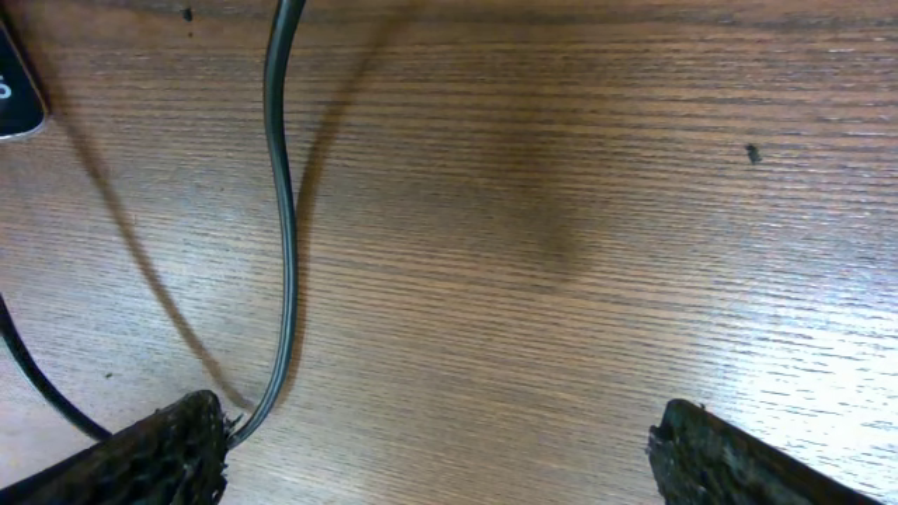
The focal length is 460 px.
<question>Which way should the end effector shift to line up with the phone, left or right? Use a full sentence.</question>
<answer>The phone is positioned to the gripper's left.</answer>
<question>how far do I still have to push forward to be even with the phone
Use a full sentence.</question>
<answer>The phone lies ahead of the gripper tips, along the gripper axis, by 85 mm.</answer>
